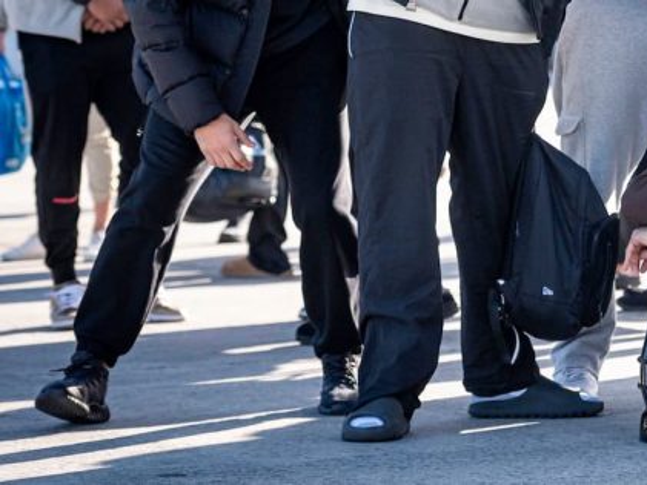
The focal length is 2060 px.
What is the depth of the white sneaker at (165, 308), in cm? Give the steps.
Edge pixels: (146, 317), (185, 317)
Actual size parallel to the image plane ≈ 16.0 cm
Apparent size = 185 - 146 = 39 px
Distance = focal length · actual size / apparent size = 2060 · 16.0 / 39 = 845.1 cm
